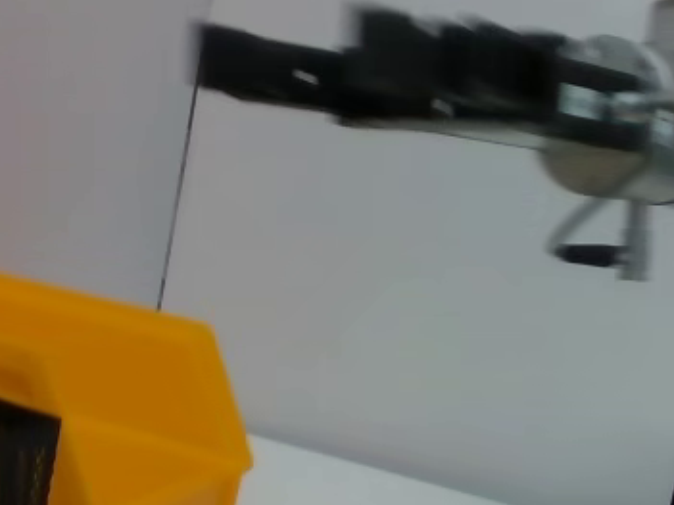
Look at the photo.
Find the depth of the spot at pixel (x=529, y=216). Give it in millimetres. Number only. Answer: 822
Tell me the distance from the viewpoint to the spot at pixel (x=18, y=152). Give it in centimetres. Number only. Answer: 71
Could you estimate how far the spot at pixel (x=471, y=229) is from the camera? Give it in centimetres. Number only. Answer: 83
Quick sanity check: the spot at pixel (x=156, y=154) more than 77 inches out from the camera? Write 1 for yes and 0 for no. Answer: 0
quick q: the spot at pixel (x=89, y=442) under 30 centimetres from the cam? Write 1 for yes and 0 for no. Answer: 0
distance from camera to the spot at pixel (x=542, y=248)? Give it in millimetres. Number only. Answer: 820
